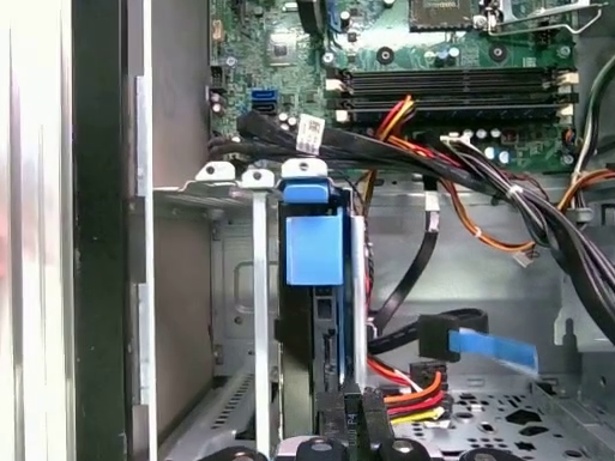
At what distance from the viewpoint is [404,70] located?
1.027ft

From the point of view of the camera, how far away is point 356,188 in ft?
0.892

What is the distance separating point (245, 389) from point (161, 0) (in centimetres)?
22.1

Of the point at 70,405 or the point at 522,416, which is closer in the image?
the point at 522,416

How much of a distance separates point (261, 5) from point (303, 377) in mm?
254

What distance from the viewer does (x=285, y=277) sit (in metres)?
0.185

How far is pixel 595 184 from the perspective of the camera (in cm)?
27.6

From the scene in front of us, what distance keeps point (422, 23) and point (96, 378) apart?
283 mm

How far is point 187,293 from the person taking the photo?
11.18 inches

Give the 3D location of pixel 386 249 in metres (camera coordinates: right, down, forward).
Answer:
(0.056, 0.013, 0.332)

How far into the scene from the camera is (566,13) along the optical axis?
0.295 metres

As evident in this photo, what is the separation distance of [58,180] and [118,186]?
0.721ft

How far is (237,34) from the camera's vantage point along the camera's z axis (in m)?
0.325

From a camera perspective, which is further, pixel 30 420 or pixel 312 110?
pixel 30 420

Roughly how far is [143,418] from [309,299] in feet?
0.246

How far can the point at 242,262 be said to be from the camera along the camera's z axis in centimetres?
33.8

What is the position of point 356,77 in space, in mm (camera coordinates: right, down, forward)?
(33, -102, 313)

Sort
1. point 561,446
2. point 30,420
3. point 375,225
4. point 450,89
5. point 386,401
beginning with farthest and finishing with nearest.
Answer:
point 30,420
point 375,225
point 450,89
point 561,446
point 386,401

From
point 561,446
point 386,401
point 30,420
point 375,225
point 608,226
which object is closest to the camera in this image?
point 386,401

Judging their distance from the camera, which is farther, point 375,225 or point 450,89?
point 375,225

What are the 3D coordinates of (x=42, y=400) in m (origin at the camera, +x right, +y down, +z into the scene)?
(-0.196, 0.126, 0.356)

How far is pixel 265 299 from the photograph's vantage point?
185 mm

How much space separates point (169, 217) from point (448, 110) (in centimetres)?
17.6
